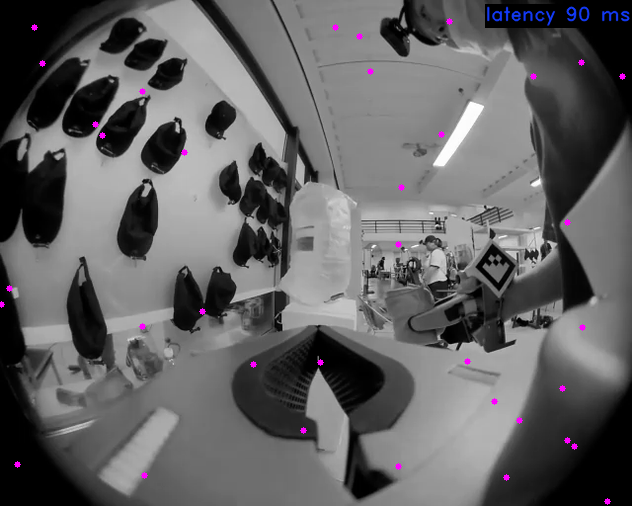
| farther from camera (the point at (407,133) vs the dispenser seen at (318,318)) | the point at (407,133) |
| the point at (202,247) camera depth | 0.62 m |
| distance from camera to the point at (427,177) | 2.50 m |
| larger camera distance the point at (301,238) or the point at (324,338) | the point at (301,238) |
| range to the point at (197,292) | 0.52 m |
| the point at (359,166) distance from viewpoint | 2.59 m |
